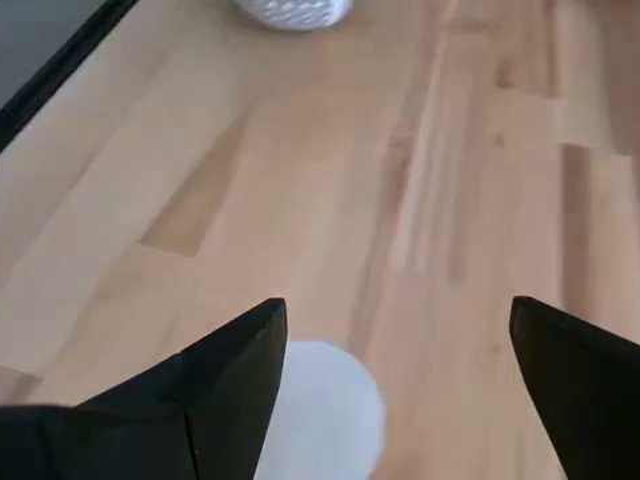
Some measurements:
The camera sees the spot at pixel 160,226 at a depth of 9.1 in.
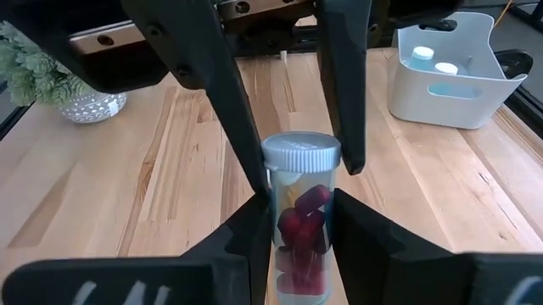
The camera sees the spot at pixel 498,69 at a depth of 14.3 in.
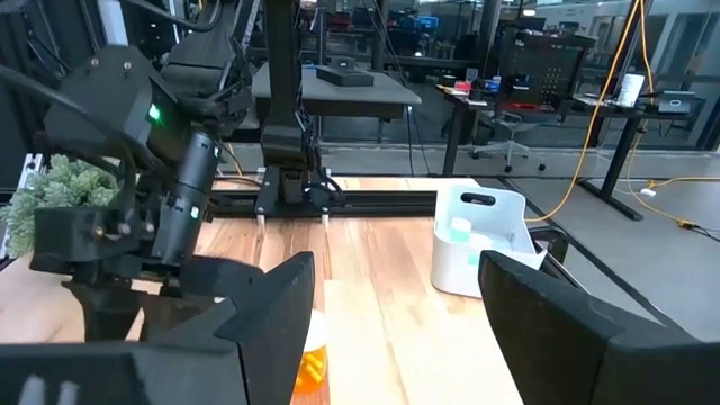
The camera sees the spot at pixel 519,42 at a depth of 80.8 in.
